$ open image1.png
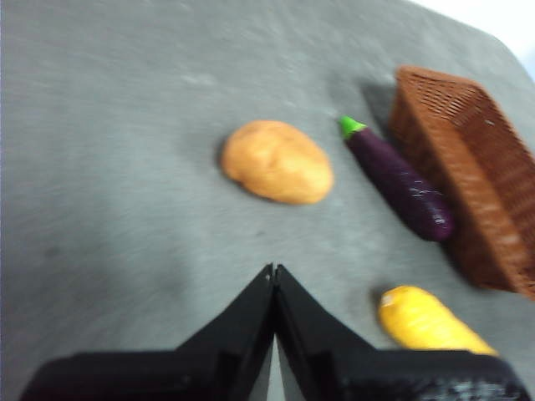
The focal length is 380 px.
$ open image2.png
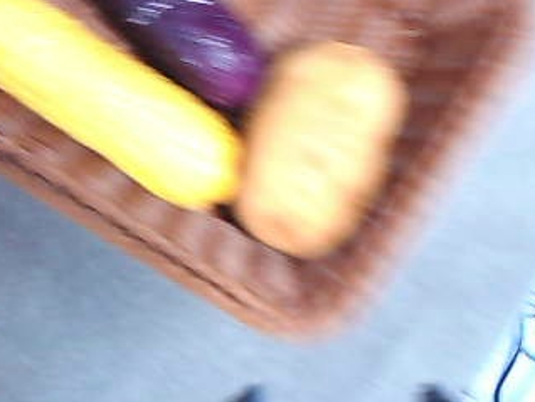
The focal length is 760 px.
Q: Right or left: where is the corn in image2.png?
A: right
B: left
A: B
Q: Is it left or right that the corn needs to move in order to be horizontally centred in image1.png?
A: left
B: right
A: A
